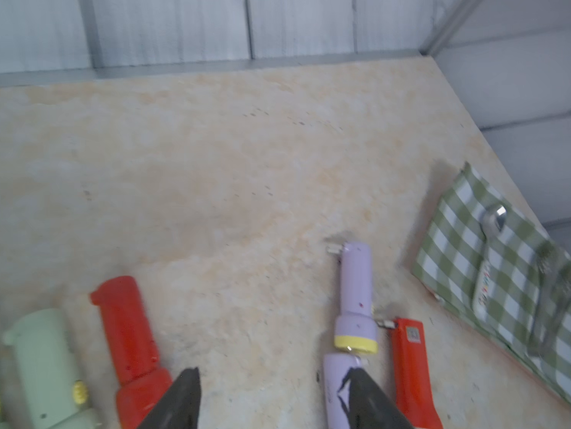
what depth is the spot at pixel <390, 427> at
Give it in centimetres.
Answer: 6.4cm.
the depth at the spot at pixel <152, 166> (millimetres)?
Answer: 305mm.
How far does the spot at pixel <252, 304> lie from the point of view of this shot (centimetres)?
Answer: 28.1cm.
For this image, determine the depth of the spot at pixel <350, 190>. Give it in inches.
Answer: 15.2in.
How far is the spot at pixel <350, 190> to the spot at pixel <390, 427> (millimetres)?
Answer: 340mm.
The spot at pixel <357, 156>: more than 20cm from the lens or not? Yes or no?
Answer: Yes.
